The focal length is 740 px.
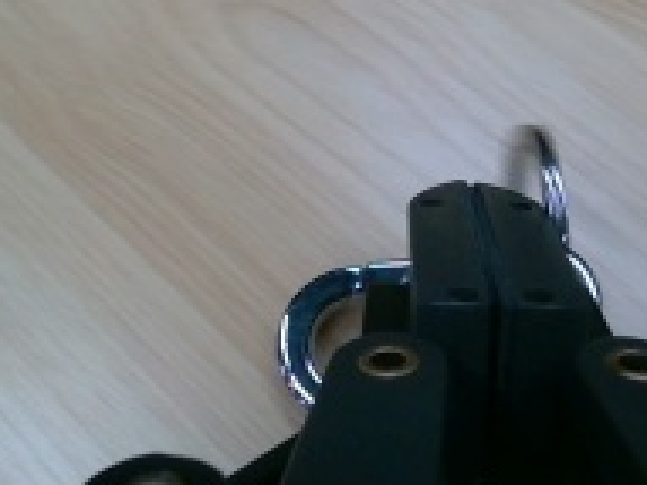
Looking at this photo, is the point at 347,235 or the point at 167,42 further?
the point at 167,42

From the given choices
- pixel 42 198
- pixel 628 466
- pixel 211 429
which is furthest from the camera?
pixel 42 198

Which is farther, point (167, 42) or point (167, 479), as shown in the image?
point (167, 42)

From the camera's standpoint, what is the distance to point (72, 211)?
0.434 feet

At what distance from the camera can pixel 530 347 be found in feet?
0.24

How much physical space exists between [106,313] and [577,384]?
0.260 ft

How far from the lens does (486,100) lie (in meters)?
0.13

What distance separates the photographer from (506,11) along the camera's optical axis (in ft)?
0.45

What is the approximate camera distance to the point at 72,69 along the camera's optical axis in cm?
14.6

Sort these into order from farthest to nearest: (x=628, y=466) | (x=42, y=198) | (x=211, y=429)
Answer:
(x=42, y=198) → (x=211, y=429) → (x=628, y=466)

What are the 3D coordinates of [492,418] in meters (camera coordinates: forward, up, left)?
(0.078, -0.019, -0.018)

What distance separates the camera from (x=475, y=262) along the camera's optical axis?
3.24 inches

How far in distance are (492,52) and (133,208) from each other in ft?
0.23

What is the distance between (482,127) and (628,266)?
0.04 meters

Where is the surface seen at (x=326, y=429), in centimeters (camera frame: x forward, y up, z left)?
(6.3, -1.6, 0.0)

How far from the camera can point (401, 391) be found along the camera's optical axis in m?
0.07

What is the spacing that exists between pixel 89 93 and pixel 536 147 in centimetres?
8.3

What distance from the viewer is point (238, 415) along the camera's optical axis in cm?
11.2

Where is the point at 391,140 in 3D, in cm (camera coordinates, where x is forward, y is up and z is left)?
(12.9, 1.8, -1.2)

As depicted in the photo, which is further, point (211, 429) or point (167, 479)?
point (211, 429)

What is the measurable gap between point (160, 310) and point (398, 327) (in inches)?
1.94

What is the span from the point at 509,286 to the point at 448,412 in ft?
0.05

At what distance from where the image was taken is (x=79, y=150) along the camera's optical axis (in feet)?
0.45
